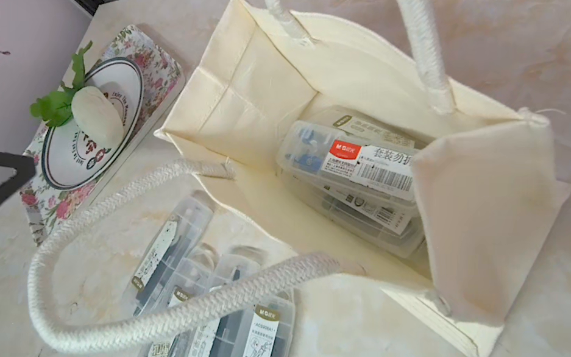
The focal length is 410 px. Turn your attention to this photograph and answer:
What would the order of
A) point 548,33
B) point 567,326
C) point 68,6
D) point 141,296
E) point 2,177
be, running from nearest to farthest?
1. point 567,326
2. point 2,177
3. point 548,33
4. point 141,296
5. point 68,6

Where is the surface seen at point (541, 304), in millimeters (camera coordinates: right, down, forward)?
(162, 74, 272)

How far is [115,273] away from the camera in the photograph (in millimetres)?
466

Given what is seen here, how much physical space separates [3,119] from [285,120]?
0.61m

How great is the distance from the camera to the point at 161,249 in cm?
42.1

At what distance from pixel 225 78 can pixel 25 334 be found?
42.2 cm

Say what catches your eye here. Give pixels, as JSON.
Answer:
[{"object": "drooping handle", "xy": [103, 339]}]

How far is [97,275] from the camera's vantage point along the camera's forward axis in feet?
1.57

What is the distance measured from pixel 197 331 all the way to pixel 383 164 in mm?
213

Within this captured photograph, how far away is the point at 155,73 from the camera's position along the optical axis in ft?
1.87

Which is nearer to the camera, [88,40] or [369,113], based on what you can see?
[369,113]

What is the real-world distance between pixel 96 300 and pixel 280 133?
29.0 centimetres

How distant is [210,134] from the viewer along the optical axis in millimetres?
312

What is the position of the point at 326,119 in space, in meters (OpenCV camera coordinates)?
(0.034, -0.048, 0.350)

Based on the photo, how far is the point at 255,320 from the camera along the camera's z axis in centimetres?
34.2

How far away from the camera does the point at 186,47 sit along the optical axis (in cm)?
56.6

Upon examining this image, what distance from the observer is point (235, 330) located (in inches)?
13.70

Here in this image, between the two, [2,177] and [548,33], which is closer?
[2,177]
